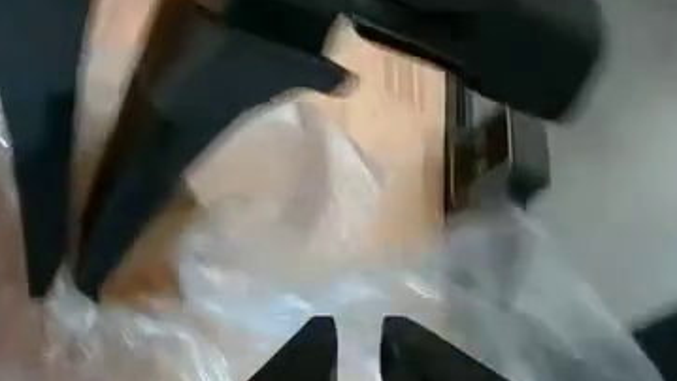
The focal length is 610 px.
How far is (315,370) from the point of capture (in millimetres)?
80

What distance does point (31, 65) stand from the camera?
13.2 cm

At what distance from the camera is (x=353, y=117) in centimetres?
34.0

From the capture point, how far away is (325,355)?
0.086m
